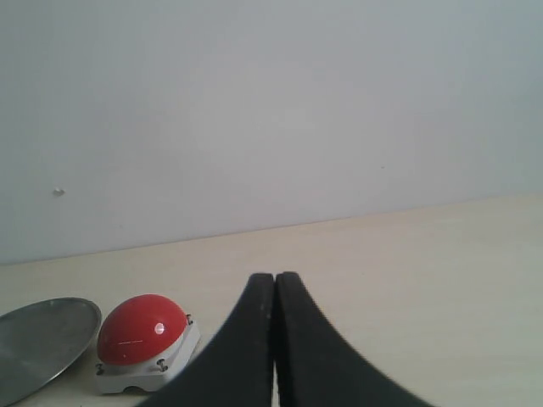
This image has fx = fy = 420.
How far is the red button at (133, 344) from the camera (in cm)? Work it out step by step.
Actual size ≈ 9.8 cm
Edges: (97, 344), (197, 344)
Size in the image = 197 − 97 = 100 px
Depth = focal length × actual size / size in the image = 420 × 9.8 / 100 = 41.2 cm
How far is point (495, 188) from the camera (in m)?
0.649
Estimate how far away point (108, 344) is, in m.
0.409
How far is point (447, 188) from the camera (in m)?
0.654
